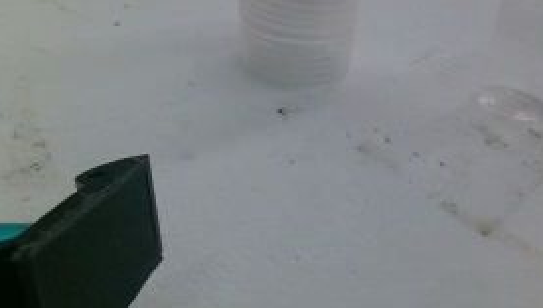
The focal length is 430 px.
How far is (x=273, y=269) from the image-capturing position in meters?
0.150

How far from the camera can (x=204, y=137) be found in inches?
8.34

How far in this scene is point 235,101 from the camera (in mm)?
241

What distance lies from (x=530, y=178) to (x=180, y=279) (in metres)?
0.170

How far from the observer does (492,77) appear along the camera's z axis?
24.9cm

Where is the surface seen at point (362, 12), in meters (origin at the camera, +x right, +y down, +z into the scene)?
(0.081, -0.125, 0.376)

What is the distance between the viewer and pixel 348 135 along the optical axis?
22.0cm

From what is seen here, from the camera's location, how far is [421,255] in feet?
0.517

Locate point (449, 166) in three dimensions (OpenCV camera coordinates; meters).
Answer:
(0.088, 0.006, 0.203)

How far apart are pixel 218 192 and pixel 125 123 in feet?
0.224

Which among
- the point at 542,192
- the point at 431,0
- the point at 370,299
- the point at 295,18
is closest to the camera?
the point at 370,299

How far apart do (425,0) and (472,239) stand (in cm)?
32.6

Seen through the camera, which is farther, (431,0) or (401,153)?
(431,0)

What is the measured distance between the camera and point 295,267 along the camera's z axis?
15.1 centimetres

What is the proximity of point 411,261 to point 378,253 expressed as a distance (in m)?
0.013

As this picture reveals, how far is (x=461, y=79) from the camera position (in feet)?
0.927

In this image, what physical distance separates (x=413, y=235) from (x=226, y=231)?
2.90 inches

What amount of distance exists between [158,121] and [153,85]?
0.037 m

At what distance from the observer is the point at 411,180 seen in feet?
0.634

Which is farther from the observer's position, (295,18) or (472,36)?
(472,36)

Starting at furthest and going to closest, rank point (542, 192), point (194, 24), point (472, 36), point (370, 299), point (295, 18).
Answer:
point (472, 36)
point (194, 24)
point (295, 18)
point (542, 192)
point (370, 299)

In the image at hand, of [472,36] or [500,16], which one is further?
[472,36]

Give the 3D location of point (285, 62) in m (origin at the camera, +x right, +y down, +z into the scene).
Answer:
(0.008, -0.052, 0.247)
